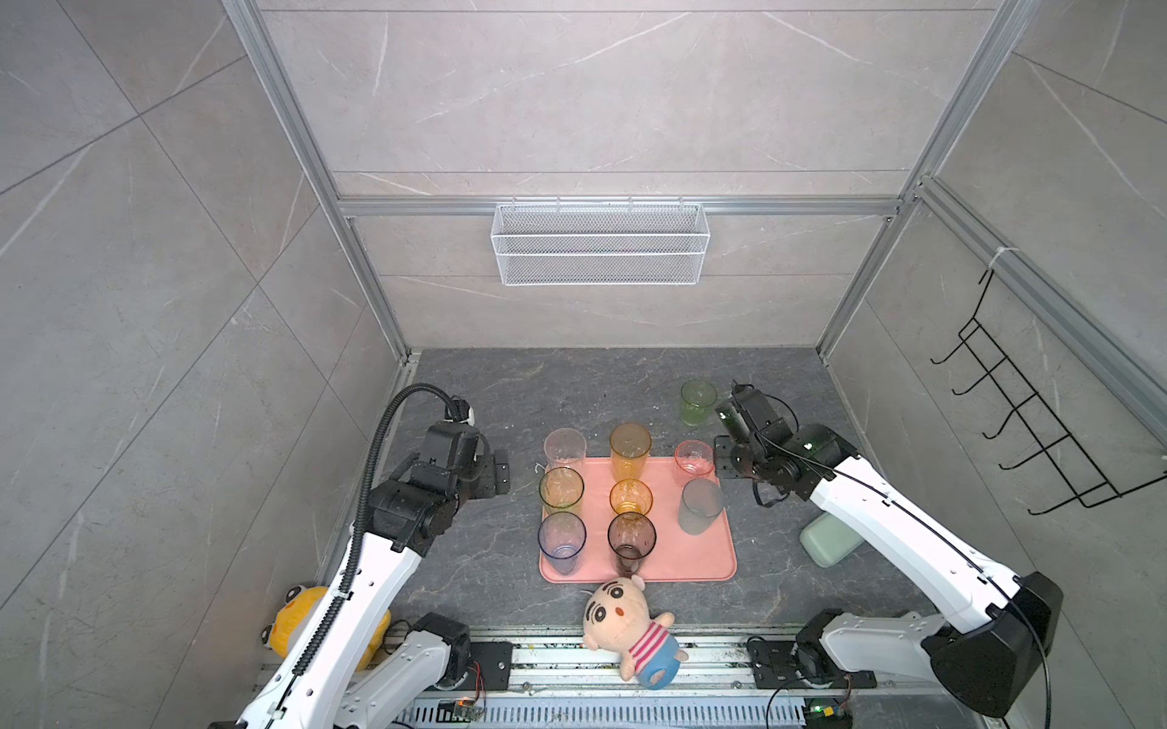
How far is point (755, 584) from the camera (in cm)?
84.2
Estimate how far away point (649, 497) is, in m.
0.856
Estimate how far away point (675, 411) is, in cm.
110.1
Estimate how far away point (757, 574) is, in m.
0.853
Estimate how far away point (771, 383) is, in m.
1.170
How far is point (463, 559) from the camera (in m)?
0.869
